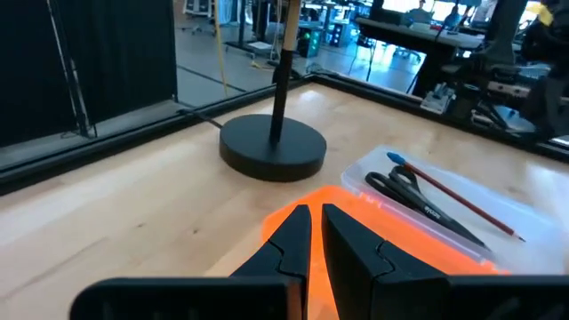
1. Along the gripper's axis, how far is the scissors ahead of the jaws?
23.1 cm.
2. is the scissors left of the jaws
No.
